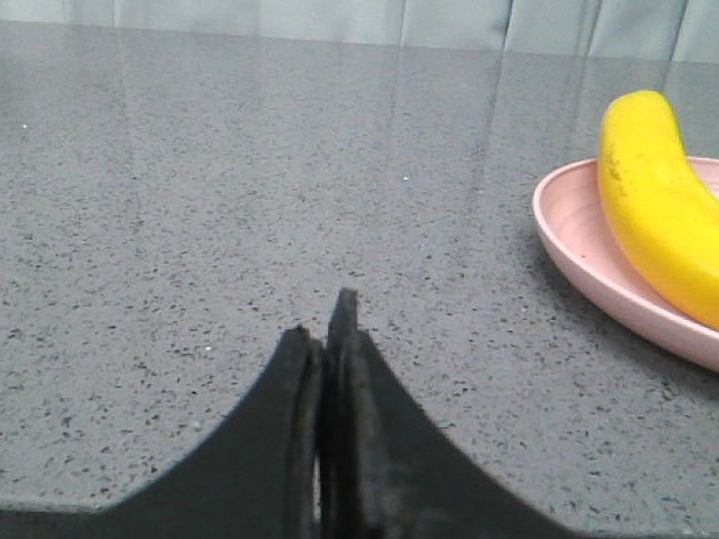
Prompt: Identify the one closer to the camera: the spot at pixel [2, 519] or the spot at pixel [413, 366].
Response: The spot at pixel [2, 519].

Prompt: Compute the depth of the spot at pixel [633, 445] in camera coordinates. [cm]
Response: 21.6 cm.

Prompt: What's the distance to the spot at pixel [518, 462] from the camera position (cm)?
Response: 20.6 cm.

Prompt: Depth of the spot at pixel [259, 486] from the viewer (cm)?
Response: 6.9 cm.

Prompt: How far off is the spot at pixel [558, 44] from whoever took this picture (cm)?
Response: 74.1 cm.

Prompt: The spot at pixel [500, 7] — depth (cm)?
Response: 71.9 cm.

